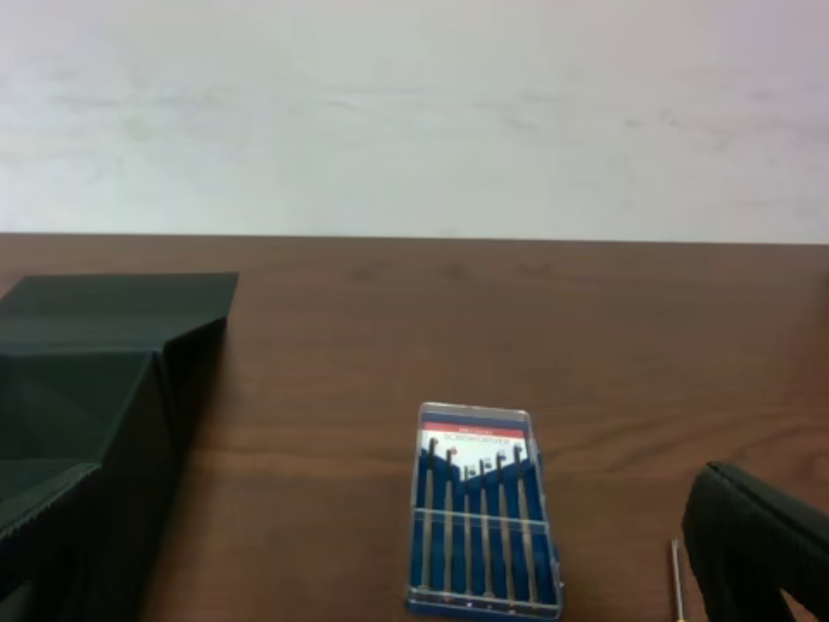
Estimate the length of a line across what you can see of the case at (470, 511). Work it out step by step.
Real size ≈ 7.0 cm
Endpoints: (411, 508), (547, 516)
Size in pixels = √((547 − 411)² + (516 − 508)²) = 136 px
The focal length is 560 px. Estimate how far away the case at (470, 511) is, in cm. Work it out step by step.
Depth = focal length × real size ÷ size in pixels = 560 × 7.0 ÷ 136 = 28.8 cm
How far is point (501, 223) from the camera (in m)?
0.595
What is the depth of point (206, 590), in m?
0.262
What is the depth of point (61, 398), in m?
0.293
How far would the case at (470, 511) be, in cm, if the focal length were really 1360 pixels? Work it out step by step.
Depth = focal length × real size ÷ size in pixels = 1360 × 7.0 ÷ 136 = 70.0 cm
